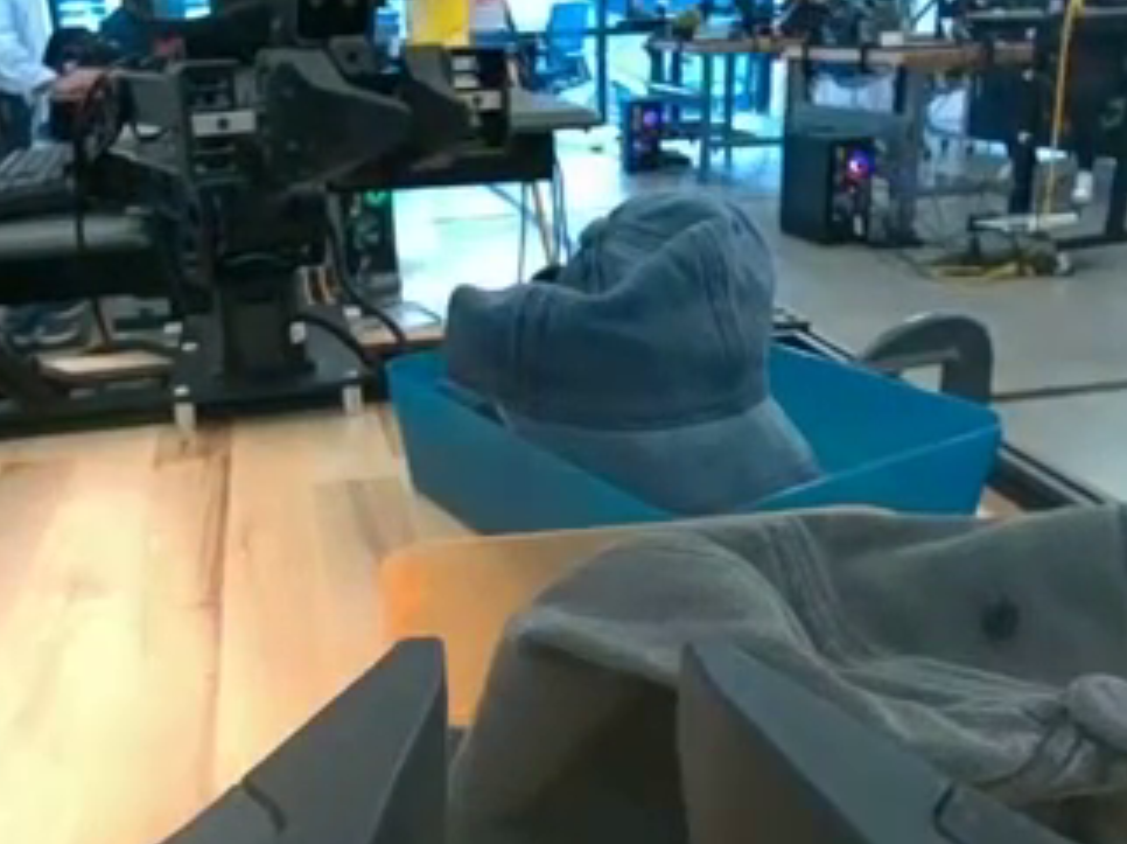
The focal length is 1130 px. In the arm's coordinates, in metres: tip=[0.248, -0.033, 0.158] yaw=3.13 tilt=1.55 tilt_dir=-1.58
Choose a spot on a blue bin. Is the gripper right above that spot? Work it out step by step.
Blue bin: pixel (915, 464)
Spot straight below the gripper: below the image
Error right in the image ≈ 0.163 m
Error up in the image ≈ 0.334 m
Image right, in the arm's axes = (cos(yaw), sin(yaw)) = (cos(3.13), sin(3.13)) = (-1.000, 0.012)
Image up, in the arm's axes = (-sin(yaw), cos(yaw)) = (-0.012, -1.000)
Move = error right * image right + error up * image up = 0.163 * (-1.000, 0.012) + 0.334 * (-0.012, -1.000) = (-0.167, -0.332) m
Target = tip + move = (0.248, -0.033) + (-0.167, -0.332) = (0.081, -0.365) m
Distance to move = sqrt((-0.167)^2 + (-0.332)^2) = 0.372 m
Lined up (within 0.02 m)? 0.372 >= 0.02, so no
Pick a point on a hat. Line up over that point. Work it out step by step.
Hat: pixel (610, 351)
Spot straight below the gripper: below the image
Error right in the image ≈ 0.044 m
Error up in the image ≈ 0.367 m
Image right, in the arm's axes = (cos(yaw), sin(yaw)) = (cos(3.13), sin(3.13)) = (-1.000, 0.012)
Image up, in the arm's axes = (-sin(yaw), cos(yaw)) = (-0.012, -1.000)
Move = error right * image right + error up * image up = 0.044 * (-1.000, 0.012) + 0.367 * (-0.012, -1.000) = (-0.048, -0.366) m
Target = tip + move = (0.248, -0.033) + (-0.048, -0.366) = (0.200, -0.399) m
Distance to move = sqrt((-0.048)^2 + (-0.366)^2) = 0.369 m
Lined up before the move (within 0.02 m)? 0.369 >= 0.02, so no
